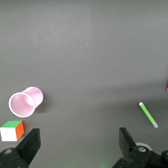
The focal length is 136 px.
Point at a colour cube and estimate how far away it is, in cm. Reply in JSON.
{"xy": [12, 130], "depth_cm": 52.4}
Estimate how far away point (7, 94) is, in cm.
55.4
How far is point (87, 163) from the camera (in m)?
0.622
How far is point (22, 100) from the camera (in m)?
0.535
